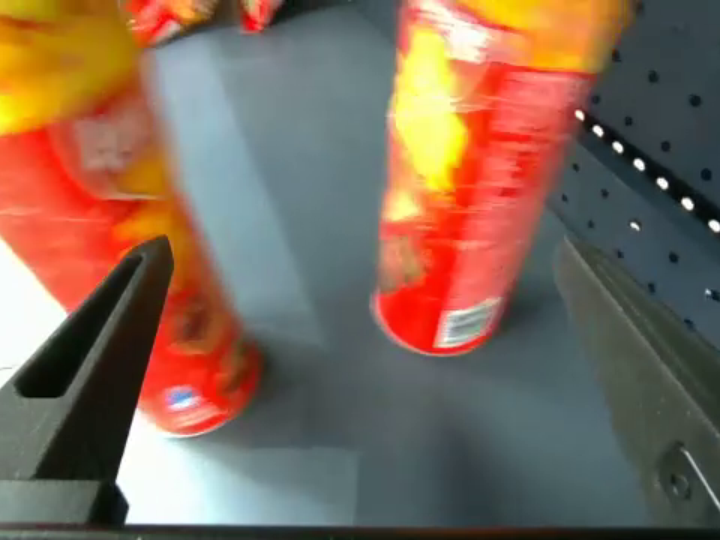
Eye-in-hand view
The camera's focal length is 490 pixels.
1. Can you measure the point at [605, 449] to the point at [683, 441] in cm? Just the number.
17.0
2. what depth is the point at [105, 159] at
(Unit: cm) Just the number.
12.9
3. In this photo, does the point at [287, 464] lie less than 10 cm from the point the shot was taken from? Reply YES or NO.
NO
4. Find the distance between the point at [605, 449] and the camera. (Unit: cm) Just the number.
23.3
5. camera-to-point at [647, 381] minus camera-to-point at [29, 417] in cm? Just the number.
2.1
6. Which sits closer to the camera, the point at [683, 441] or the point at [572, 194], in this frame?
point at [683, 441]
